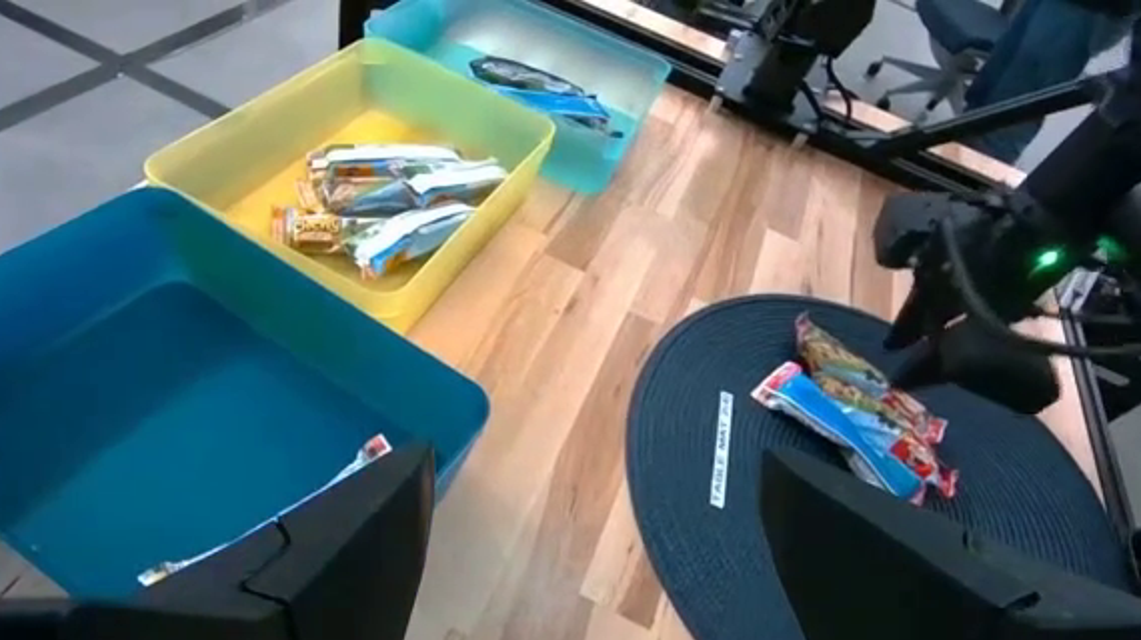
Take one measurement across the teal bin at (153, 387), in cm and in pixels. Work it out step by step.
Physical size ≈ 19.5 cm
Opposite edges: (56, 581), (267, 252)
Size in the image = √((267 - 56)² + (581 - 252)²) = 391 px
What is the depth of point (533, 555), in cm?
36.8
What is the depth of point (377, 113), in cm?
58.9
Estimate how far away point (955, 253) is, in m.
0.384
